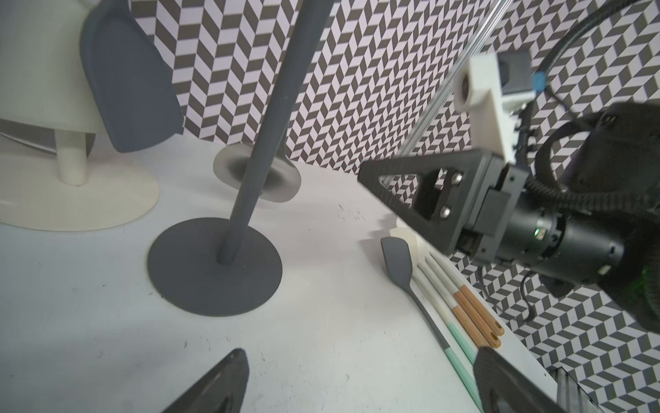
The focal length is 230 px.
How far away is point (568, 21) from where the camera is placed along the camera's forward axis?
548 millimetres

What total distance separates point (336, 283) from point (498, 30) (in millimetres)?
787

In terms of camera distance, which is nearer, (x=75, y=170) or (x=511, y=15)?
(x=75, y=170)

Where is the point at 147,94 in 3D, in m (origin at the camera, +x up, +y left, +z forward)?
(0.109, 0.186, 0.214)

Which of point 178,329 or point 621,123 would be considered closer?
point 621,123

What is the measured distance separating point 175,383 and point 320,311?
6.50 inches

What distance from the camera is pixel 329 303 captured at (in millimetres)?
334

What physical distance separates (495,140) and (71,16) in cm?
31.4

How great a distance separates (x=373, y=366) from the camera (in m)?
0.299

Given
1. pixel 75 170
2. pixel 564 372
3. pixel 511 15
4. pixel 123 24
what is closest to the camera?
pixel 123 24

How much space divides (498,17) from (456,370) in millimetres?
825

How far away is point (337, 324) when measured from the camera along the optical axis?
315 millimetres

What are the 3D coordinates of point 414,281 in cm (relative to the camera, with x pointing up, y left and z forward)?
(-12.0, -13.8, 48.7)

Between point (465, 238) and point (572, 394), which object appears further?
point (572, 394)

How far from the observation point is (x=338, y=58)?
508 mm

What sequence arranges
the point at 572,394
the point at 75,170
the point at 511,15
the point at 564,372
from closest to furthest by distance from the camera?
the point at 75,170 → the point at 572,394 → the point at 564,372 → the point at 511,15

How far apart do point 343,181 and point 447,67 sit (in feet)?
1.469

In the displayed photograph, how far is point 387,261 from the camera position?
44.2 centimetres

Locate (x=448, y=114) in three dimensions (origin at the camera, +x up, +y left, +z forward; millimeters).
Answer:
(317, -321, 738)

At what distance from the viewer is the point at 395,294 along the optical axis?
428mm

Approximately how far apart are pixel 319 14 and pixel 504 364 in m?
0.207

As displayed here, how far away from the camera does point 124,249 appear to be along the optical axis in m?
0.243

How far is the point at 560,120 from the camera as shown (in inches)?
21.99
